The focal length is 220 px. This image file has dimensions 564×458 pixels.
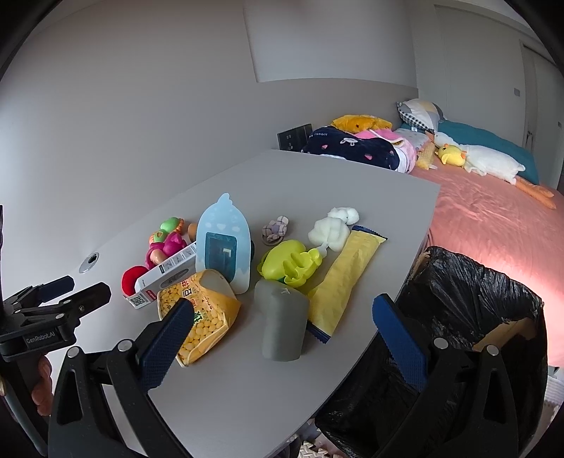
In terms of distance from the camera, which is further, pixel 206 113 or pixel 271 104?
pixel 271 104

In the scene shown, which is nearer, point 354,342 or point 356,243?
point 354,342

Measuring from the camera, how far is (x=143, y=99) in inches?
12.41

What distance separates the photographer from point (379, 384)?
199 mm

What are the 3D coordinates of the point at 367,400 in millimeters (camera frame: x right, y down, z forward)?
(97, 189, 185)

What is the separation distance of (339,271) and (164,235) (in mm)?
261

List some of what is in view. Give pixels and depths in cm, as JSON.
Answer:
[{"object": "white carton", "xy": [169, 273], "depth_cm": 22.8}, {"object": "grey desk", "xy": [246, 380], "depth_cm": 15.0}, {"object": "yellow wrapper", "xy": [347, 278], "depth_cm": 19.3}, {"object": "soybean-milk bag", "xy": [204, 317], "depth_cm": 18.1}]

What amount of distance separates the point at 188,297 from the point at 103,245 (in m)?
0.342

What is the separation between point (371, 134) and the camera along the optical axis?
2.147 ft

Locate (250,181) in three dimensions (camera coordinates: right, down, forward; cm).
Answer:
(-7.1, -12.0, 44.8)

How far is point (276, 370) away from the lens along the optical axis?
15.5cm

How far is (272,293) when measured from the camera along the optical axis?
0.159 m

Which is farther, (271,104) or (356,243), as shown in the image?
(271,104)

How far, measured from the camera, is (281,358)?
14.4 cm

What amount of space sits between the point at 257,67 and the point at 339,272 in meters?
0.604

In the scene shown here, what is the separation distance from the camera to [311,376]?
14.7cm

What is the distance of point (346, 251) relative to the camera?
214mm

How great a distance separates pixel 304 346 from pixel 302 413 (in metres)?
0.061
